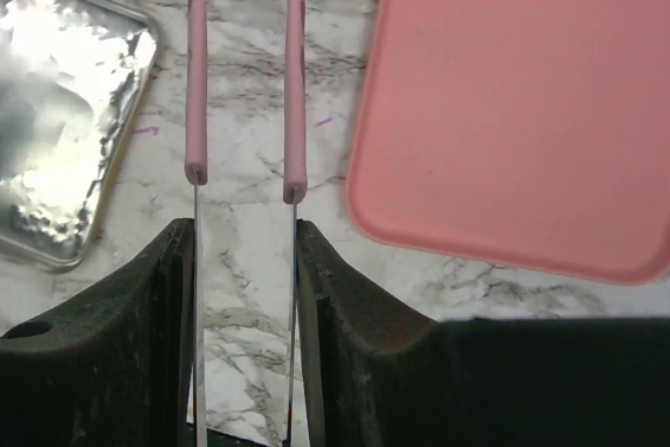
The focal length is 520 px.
<question>Hey, can you tell whether the pink tray at (552, 52) is left or right of the gripper in this picture?</question>
<answer>Right</answer>
<question>If we drive the gripper forward 0.3 m, do the fingertips stop short of the point where they'd be even with the pink tray at (552, 52)? Reply YES or NO.</question>
<answer>NO</answer>
